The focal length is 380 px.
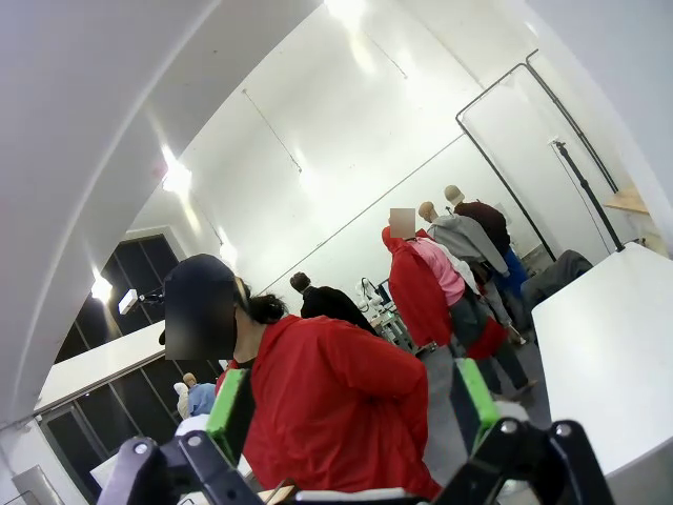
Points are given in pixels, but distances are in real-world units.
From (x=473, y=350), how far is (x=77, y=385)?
577.1 centimetres

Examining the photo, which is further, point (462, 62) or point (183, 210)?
point (183, 210)

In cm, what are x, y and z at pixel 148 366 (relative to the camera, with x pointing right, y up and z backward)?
(-344.8, -187.8, -613.9)

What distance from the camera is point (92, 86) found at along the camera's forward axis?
3.544ft

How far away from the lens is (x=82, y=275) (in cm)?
216.7

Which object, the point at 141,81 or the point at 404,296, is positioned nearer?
the point at 141,81

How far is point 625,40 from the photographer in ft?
2.591

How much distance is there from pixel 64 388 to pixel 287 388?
5963 millimetres

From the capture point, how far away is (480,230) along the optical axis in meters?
3.065

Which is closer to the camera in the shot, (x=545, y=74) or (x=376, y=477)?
(x=376, y=477)

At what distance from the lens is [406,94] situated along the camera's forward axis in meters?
5.218

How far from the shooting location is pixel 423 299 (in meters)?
2.300

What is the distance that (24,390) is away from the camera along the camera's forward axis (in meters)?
2.917

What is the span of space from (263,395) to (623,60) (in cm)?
149.1

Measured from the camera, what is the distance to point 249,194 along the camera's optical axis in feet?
20.615

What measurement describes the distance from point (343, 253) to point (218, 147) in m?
2.974

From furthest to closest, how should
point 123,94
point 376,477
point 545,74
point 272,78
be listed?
1. point 272,78
2. point 545,74
3. point 123,94
4. point 376,477

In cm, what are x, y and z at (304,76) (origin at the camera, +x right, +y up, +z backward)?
(-54.4, 304.1, -562.1)

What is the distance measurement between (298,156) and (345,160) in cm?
80.2

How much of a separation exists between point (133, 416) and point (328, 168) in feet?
17.929

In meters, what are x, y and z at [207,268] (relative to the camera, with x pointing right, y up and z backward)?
(-0.314, -0.013, -0.876)

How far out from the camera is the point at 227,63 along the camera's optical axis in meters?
1.517

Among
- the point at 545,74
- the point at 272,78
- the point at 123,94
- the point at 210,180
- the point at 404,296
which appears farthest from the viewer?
the point at 210,180
